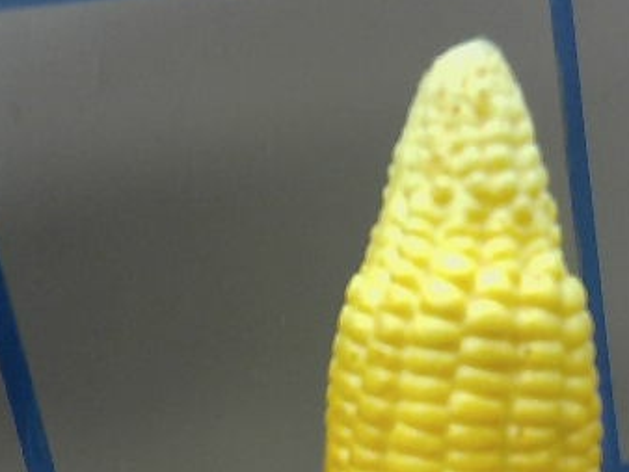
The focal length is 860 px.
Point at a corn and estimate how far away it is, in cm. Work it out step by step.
Location: (462, 419)
Opposite edges: (330, 383), (596, 383)
Apparent size = 596 − 330 = 266 px
Physical size ≈ 3.9 cm
Distance from the camera = focal length × physical size / apparent size = 860 × 3.9 / 266 = 12.6 cm
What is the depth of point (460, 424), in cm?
11.8
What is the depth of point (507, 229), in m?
0.12
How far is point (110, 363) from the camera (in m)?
0.34
